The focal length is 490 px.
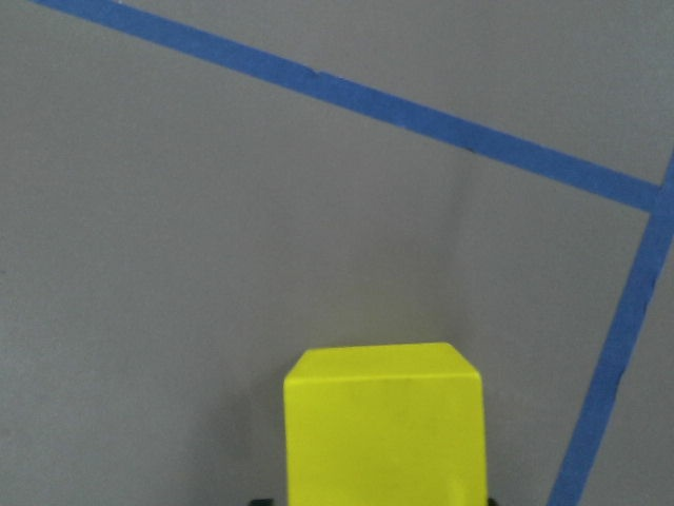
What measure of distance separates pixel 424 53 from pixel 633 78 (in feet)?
0.243

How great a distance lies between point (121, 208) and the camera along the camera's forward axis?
0.183 metres

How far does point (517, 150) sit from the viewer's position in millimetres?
174

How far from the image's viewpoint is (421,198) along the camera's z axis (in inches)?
6.94

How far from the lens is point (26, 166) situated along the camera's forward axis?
18.5 cm

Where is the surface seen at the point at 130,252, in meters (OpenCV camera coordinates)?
(-0.077, -0.001, 0.182)

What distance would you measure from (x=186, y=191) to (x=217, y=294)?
0.131 ft

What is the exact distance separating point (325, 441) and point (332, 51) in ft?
0.436

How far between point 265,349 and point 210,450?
1.69 inches

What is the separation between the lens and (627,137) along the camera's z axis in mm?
172

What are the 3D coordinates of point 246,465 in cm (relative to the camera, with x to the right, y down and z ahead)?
(-3.3, 7.7, 17.9)

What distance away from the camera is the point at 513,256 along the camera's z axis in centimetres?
17.4

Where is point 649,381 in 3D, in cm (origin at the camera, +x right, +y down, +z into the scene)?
(11.0, 4.4, 17.1)

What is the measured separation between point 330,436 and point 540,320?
91mm

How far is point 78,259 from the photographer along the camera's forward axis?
0.184 meters

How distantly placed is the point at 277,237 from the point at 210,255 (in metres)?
0.026

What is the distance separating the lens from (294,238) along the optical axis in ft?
0.587

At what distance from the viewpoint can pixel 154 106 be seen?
0.182m
